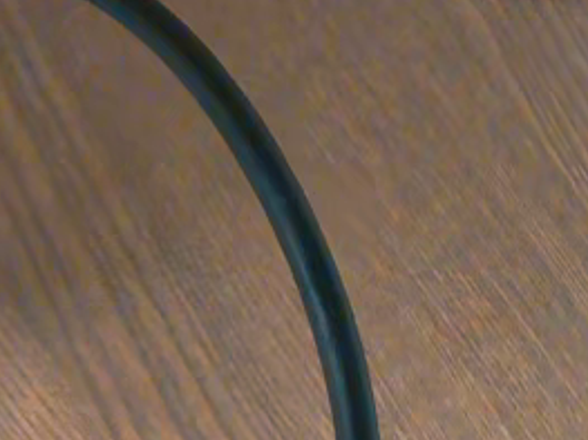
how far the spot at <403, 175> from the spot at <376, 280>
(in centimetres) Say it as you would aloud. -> Four centimetres
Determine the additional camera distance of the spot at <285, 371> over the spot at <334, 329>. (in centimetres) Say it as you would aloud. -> Thirteen centimetres
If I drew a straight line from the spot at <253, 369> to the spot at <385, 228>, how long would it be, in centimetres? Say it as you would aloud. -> Six centimetres
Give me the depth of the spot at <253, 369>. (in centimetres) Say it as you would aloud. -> Twenty-three centimetres
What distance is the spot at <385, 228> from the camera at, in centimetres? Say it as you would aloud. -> Twenty-four centimetres
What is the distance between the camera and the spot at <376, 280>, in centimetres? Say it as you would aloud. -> Twenty-four centimetres
